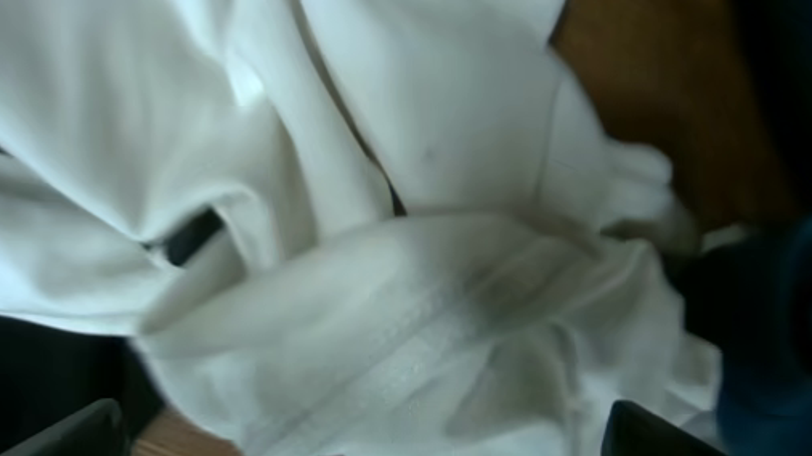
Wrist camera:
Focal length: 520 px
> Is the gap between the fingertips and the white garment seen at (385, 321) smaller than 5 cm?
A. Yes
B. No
A. Yes
